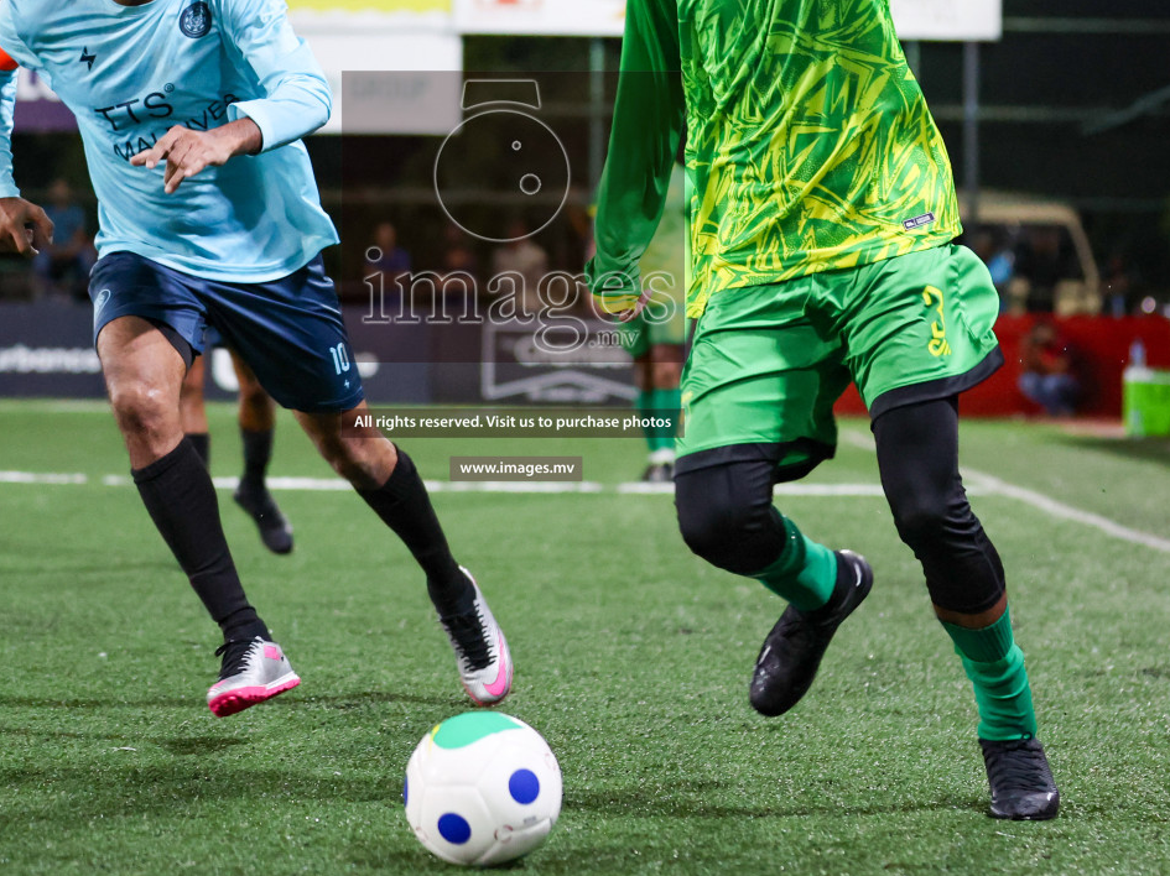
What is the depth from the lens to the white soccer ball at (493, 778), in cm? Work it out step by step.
Edges: (403, 788), (561, 787)
Actual size across the view: about 27.3 cm
Apparent size = sqrt((561 - 403)^2 + (788 - 787)^2) = 158 px
Focal length: about 1740 px
Distance = focal length * actual size / apparent size = 1740 * 27.3 / 158 = 300.6 cm
